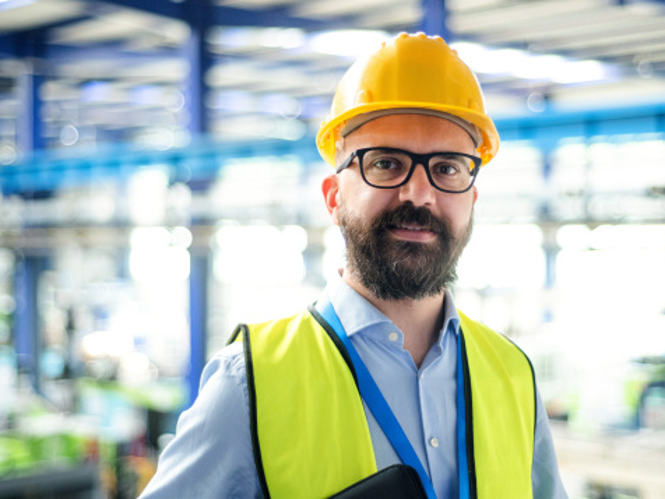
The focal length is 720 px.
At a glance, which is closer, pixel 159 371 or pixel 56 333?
pixel 159 371

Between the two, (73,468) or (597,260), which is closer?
(73,468)

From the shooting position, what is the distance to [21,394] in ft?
34.5

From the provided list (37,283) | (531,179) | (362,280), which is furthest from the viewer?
(531,179)

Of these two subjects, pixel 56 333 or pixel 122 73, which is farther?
pixel 56 333

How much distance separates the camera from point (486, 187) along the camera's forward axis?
886cm

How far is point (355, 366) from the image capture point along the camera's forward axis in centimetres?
145

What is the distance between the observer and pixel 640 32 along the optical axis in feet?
31.6

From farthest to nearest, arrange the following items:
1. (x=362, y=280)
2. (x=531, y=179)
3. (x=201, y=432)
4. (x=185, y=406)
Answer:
(x=531, y=179) > (x=185, y=406) > (x=362, y=280) > (x=201, y=432)

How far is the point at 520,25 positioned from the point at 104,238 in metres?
5.90

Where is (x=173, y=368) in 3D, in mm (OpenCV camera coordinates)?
(-3231, 2420, 14655)

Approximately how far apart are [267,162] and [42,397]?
8055 millimetres

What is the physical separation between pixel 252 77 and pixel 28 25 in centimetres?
419

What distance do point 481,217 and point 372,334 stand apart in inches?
152

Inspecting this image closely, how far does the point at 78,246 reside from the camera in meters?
8.20

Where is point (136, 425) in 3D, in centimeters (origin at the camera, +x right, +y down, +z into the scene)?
(-266, 238, 973)

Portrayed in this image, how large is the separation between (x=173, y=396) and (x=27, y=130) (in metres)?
5.03

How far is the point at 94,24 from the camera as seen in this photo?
1063cm

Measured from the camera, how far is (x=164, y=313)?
19.7 metres

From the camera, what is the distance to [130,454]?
9.18m

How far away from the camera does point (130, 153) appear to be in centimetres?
730

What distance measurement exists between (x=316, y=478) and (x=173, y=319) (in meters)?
18.6

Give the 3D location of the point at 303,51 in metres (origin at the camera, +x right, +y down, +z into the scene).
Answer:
(-0.42, -2.88, 10.42)
